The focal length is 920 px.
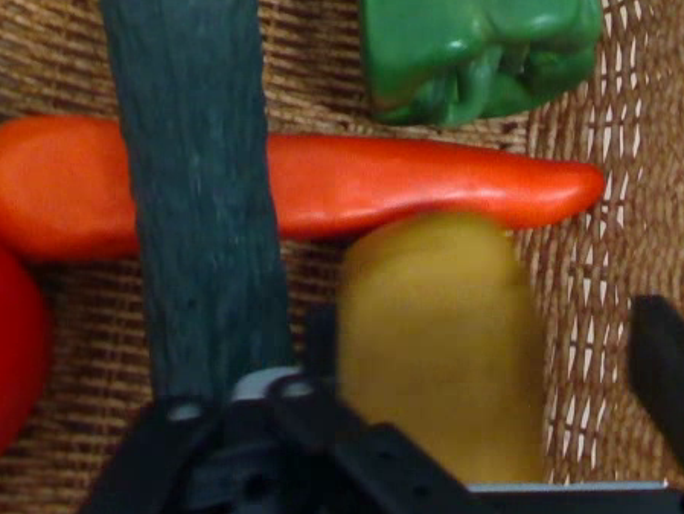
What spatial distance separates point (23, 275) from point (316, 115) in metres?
0.10

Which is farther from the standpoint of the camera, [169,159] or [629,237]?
[629,237]

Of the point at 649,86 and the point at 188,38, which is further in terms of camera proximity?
the point at 649,86

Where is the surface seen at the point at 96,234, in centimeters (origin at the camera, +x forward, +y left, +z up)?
(24.8, 6.6, 0.6)

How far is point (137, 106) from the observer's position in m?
0.21

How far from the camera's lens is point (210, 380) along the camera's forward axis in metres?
0.21

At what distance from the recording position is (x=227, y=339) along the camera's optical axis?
214 mm

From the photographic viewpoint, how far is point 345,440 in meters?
0.13

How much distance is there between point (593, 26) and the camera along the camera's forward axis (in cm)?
22.9

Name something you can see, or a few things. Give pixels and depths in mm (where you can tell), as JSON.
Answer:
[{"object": "long dark green cucumber", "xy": [191, 176], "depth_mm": 214}, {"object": "orange carrot", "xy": [444, 185], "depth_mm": 260}, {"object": "yellow vegetable", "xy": [444, 345]}]

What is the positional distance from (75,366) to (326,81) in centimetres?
11.6

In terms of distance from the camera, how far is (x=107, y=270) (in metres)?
0.28

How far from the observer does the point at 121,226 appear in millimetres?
247

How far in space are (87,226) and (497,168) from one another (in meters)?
0.12

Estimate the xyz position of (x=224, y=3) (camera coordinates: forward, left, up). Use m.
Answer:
(0.214, 0.027, 0.059)

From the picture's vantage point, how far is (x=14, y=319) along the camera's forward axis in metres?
0.23

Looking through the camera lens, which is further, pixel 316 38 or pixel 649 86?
pixel 316 38

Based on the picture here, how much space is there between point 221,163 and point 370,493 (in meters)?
0.12
